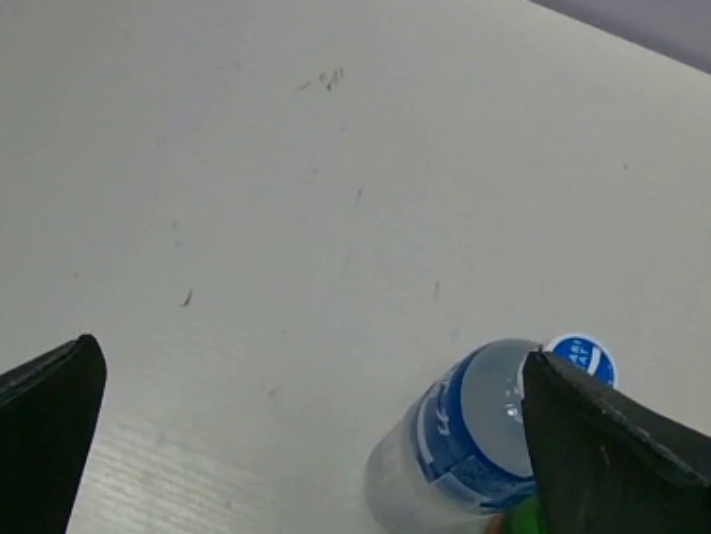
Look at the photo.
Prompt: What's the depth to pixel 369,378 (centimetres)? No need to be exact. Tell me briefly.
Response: I'd say 46 centimetres.

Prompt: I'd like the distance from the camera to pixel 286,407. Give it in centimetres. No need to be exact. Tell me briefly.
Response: It's about 44 centimetres away.

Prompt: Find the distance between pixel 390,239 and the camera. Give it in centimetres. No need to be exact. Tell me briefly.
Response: Looks like 51 centimetres.

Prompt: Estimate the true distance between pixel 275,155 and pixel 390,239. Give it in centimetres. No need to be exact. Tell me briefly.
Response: ~10 centimetres

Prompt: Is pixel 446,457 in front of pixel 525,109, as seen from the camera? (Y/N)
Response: Y.

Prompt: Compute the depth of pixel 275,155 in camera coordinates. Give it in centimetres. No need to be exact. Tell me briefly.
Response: Estimated at 52 centimetres.

